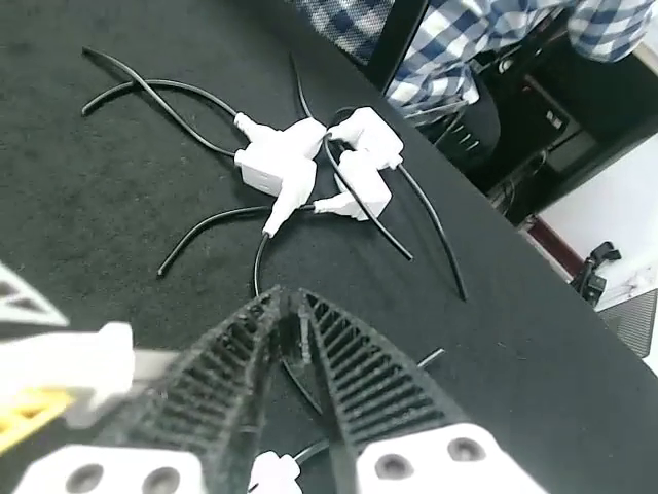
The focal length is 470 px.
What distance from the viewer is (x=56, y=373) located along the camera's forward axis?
0.273 ft

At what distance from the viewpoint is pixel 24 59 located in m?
0.303

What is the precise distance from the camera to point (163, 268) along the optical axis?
26.9cm

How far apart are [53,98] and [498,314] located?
35.3cm

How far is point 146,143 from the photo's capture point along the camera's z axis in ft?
1.019

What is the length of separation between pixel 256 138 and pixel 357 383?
27.3 cm

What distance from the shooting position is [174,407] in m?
0.084

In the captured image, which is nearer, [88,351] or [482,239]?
[88,351]

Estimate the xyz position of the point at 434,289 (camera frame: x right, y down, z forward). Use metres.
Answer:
(0.085, 0.038, 0.357)

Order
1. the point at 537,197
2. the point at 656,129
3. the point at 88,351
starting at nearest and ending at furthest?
the point at 88,351
the point at 656,129
the point at 537,197

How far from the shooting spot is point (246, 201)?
322mm

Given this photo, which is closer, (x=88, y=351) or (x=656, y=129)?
(x=88, y=351)

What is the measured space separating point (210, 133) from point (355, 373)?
0.281 meters

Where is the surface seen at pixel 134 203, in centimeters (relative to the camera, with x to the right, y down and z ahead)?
(-11.5, -2.3, 28.6)

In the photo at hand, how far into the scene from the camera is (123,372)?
88mm

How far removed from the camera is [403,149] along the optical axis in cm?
42.8

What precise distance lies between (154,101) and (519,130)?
53.06 inches

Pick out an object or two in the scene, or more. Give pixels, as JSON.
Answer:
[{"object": "thin black cable", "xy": [295, 380]}]
